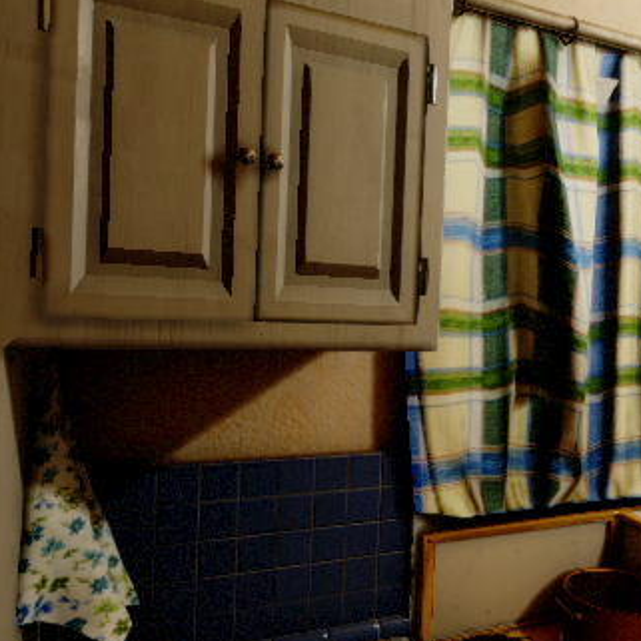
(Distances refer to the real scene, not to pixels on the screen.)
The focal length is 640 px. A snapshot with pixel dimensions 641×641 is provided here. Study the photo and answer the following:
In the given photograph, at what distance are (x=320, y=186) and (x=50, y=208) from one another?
1.18ft

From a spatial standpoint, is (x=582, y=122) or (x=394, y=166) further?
(x=582, y=122)

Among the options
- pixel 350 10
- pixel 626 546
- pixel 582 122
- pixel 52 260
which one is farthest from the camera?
pixel 626 546

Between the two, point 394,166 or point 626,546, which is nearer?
point 394,166

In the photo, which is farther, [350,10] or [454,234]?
[454,234]

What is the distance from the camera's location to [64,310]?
92 centimetres

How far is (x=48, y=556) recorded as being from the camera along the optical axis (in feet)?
3.69

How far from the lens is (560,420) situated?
1.57 m

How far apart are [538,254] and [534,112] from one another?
356 mm

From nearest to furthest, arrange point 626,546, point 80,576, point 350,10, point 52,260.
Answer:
point 52,260 → point 350,10 → point 80,576 → point 626,546

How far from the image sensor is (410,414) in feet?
4.96

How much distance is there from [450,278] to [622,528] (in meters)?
0.90

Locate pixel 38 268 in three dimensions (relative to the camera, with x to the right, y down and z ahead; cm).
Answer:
(-35, -7, 91)

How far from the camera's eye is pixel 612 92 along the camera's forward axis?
166 centimetres

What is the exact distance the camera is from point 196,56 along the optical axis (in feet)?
3.07

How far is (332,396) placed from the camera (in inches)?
60.6

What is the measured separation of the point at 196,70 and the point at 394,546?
1.15 meters

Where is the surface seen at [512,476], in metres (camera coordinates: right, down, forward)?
(0.51, 0.42, 1.64)

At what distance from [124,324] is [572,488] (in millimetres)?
1205

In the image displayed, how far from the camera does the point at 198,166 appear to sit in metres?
0.94

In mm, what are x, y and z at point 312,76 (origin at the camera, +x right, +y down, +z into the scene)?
(-5, -369, 989)

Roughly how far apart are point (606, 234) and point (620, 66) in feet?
1.54

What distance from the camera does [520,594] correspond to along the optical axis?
1631 mm
